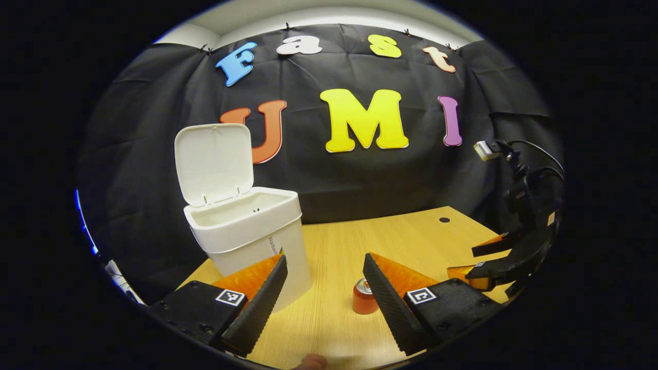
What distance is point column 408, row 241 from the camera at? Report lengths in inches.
19.4
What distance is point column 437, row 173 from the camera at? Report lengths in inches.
24.8
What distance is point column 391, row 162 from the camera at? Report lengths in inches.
24.0
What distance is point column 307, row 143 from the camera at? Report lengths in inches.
23.3
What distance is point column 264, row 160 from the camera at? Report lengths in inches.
23.5
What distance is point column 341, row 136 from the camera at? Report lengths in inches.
22.9
